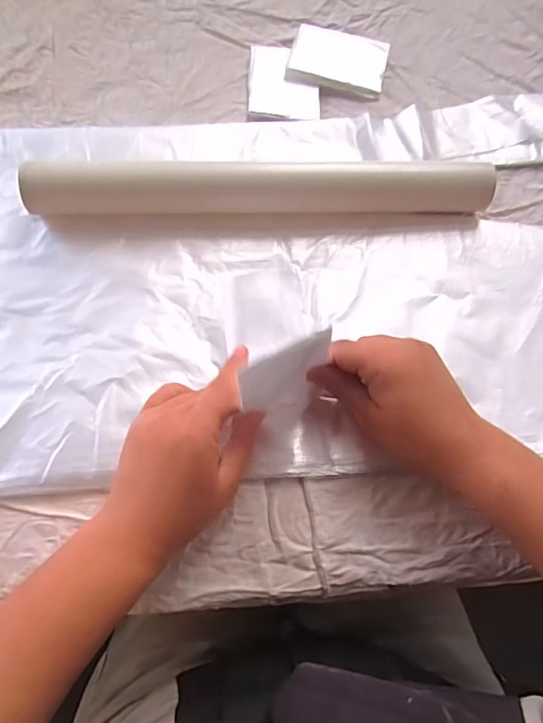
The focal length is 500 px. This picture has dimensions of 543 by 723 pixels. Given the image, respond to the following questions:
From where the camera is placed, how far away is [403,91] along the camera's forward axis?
0.47 meters

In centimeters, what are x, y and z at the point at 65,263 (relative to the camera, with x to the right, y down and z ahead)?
(-15.9, -7.6, 38.3)

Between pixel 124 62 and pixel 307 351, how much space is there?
13.93 inches

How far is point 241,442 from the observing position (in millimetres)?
318

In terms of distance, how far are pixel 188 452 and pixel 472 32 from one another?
504mm

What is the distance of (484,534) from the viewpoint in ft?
1.10

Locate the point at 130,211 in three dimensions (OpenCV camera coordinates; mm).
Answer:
(-111, -118, 391)

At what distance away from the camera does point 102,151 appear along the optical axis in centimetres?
40.4

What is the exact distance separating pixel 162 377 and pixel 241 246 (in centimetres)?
12.3

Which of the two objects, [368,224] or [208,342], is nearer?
[208,342]

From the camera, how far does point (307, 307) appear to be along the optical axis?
15.00 inches

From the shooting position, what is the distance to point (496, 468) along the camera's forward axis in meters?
0.29

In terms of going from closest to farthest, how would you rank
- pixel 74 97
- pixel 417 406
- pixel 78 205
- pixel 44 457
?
pixel 417 406, pixel 44 457, pixel 78 205, pixel 74 97

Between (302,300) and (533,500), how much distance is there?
20.4 cm

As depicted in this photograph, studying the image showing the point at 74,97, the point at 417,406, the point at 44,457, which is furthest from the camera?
the point at 74,97

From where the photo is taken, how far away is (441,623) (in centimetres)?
44.0

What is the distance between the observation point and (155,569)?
0.28m

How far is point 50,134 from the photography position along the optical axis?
0.42m

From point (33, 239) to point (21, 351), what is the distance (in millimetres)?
94

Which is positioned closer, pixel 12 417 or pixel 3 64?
pixel 12 417

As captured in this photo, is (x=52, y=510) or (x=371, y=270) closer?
(x=52, y=510)

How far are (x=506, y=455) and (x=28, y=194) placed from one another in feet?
1.23

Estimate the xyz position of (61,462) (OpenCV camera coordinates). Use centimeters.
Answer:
(-14.0, 6.8, 33.1)
